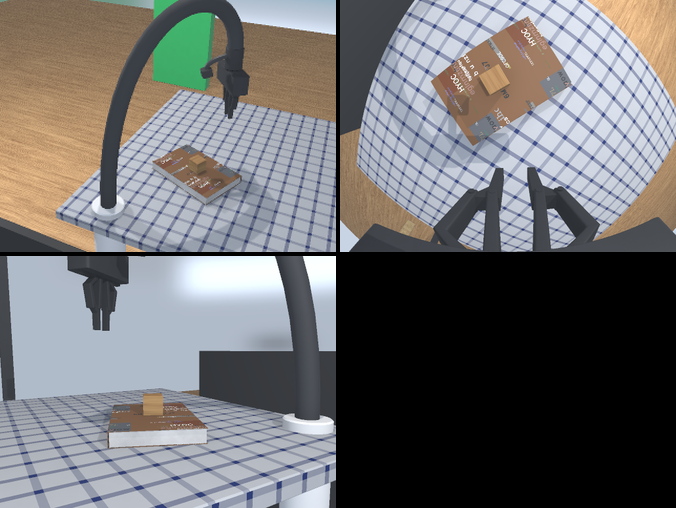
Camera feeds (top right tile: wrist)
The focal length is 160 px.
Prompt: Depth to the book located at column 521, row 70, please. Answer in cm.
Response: 27.6 centimetres from the camera.

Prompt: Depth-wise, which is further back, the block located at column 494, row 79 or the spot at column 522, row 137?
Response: The spot at column 522, row 137 is farther.

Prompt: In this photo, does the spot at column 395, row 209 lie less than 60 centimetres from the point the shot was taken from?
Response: No.

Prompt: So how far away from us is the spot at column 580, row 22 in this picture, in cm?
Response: I'd estimate 27.0 centimetres.

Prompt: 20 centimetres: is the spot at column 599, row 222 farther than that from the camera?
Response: Yes.

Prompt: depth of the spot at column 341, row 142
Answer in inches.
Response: The spot at column 341, row 142 sits about 45.4 inches away.

